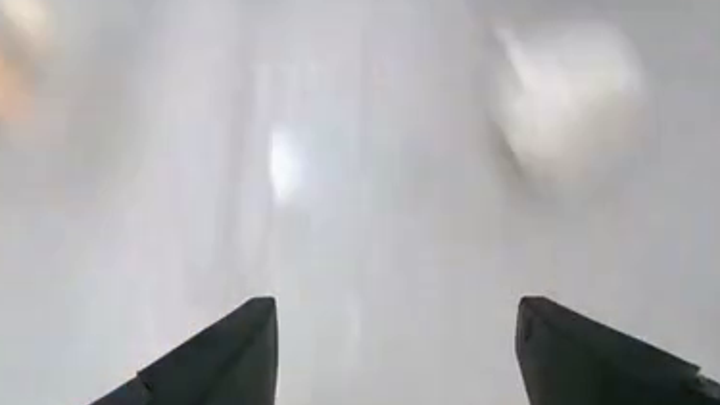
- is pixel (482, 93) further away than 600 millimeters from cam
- no
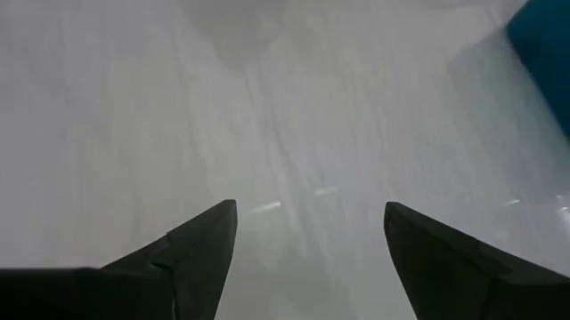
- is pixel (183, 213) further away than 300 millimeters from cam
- no
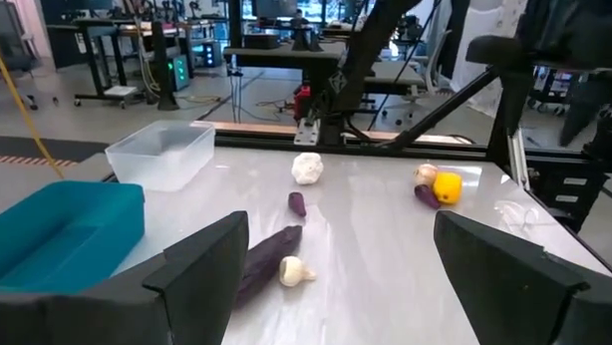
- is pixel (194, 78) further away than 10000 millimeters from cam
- no
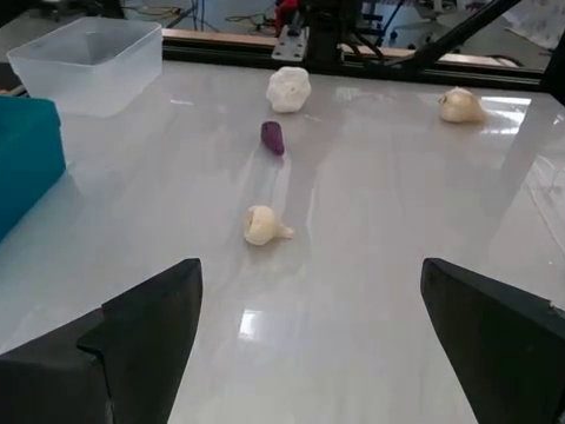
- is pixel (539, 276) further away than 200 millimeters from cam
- yes
